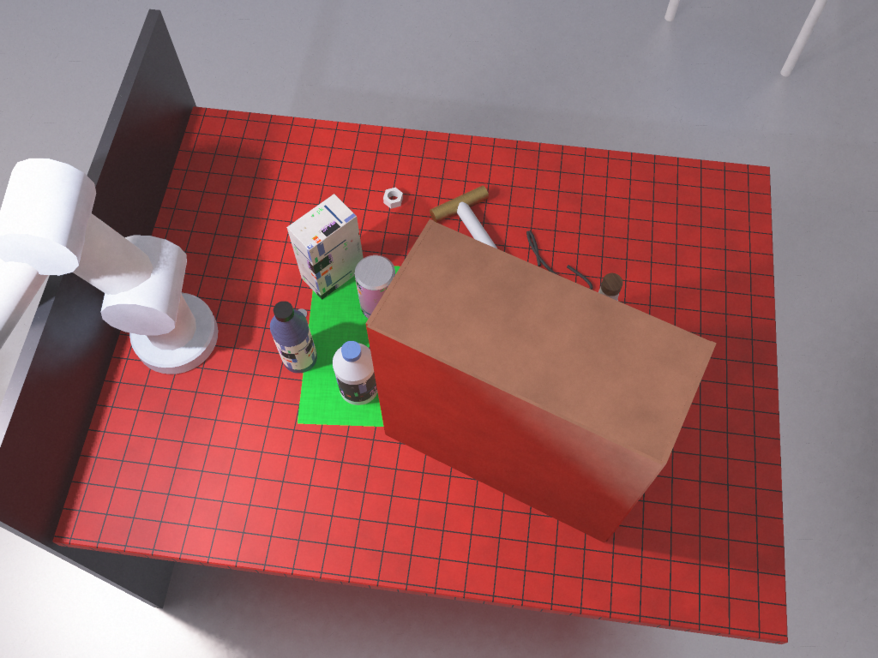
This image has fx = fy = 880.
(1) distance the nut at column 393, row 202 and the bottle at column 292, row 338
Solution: 1.2ft
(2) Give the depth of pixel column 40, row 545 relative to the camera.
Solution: 4.4ft
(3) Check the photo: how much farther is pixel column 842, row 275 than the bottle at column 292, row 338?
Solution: 2.9ft
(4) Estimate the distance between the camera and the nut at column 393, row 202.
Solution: 5.3ft
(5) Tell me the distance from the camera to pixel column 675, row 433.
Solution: 3.3ft
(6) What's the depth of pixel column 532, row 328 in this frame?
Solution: 3.5ft
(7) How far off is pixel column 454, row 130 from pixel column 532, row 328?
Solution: 4.9ft
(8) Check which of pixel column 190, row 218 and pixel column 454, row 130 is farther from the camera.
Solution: pixel column 454, row 130
